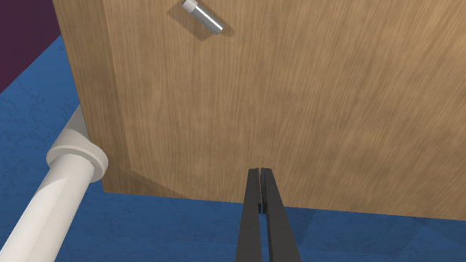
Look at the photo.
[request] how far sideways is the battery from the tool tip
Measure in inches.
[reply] Left by 1.9 inches
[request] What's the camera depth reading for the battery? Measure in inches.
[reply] 13.8 inches
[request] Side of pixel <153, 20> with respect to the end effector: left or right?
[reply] Left
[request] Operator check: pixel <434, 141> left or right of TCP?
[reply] Right
